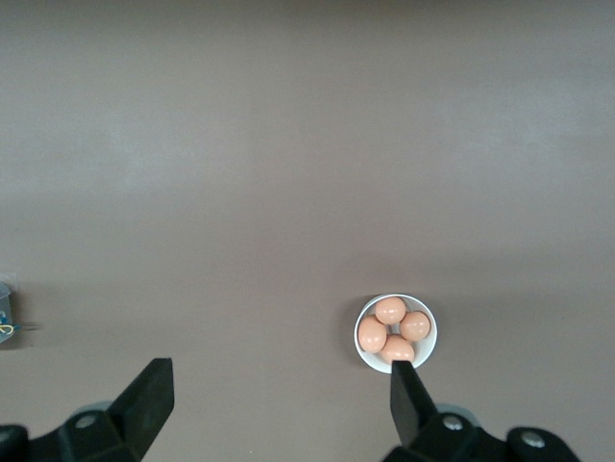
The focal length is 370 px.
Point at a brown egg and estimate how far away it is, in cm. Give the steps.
Position in the image: (372, 331)
Opposite edges: (360, 323), (383, 346)
Size in the image = √((383 − 360)² + (346 − 323)²) = 33 px
Actual size ≈ 4.5 cm
Distance = focal length × actual size ÷ size in the image = 370 × 4.5 ÷ 33 = 50.5 cm
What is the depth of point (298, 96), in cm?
53.1
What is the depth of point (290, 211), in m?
0.55
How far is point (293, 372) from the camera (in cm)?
58.4
